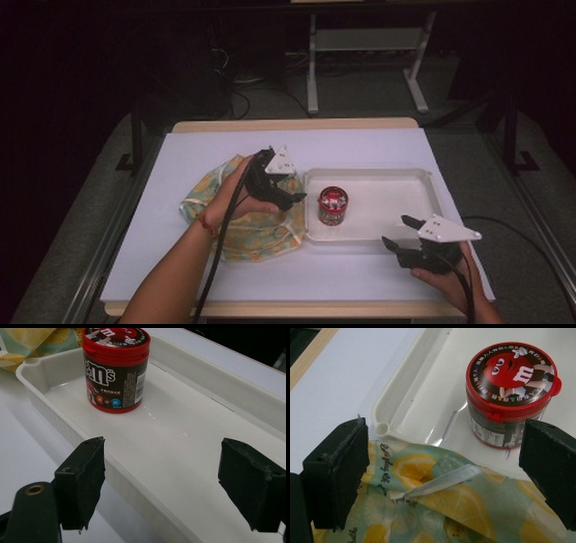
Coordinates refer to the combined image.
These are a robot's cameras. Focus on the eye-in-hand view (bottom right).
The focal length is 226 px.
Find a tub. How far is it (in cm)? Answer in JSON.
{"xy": [510, 391], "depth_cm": 15.8}
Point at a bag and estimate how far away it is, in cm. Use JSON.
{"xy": [438, 498], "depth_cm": 13.8}
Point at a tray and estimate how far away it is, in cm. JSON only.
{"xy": [428, 382], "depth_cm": 28.4}
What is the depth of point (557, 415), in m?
0.22
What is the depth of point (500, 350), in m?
0.18
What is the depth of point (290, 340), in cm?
171.0
